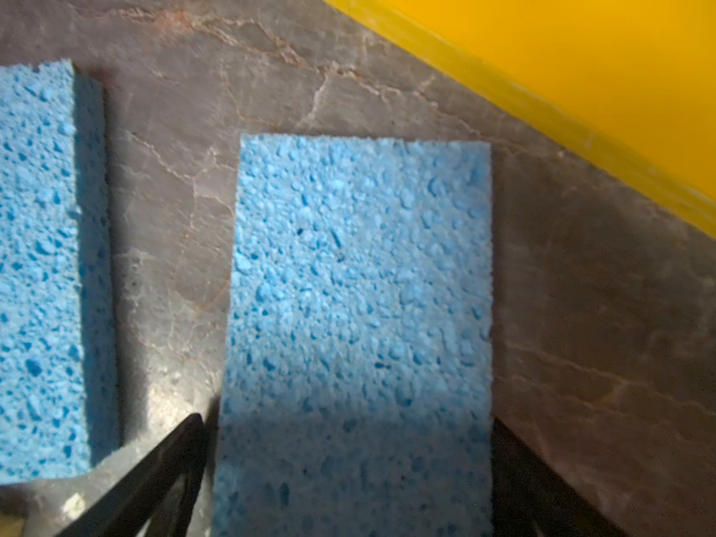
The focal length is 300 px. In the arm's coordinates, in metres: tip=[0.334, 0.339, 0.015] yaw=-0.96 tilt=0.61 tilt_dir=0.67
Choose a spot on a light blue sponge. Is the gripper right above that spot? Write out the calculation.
Light blue sponge: at (356, 287)
Where the gripper would land: (330, 433)
Error right in the image ≈ 0.008 m
Error up in the image ≈ 0.042 m
Image right, in the arm's axes = (cos(yaw), sin(yaw)) = (cos(-0.96), sin(-0.96)) = (0.574, -0.819)
Image up, in the arm's axes = (-sin(yaw), cos(yaw)) = (0.819, 0.574)
Move = error right × image right + error up × image up = 0.008 × (0.574, -0.819) + 0.042 × (0.819, 0.574) = (0.039, 0.018) m
Target = tip + move = (0.334, 0.339) + (0.039, 0.018) = (0.373, 0.357) m
Distance to move = √(0.039² + 0.018²) = 0.043 m
Lined up (within 0.02 m)? 0.043 ≥ 0.02, so no
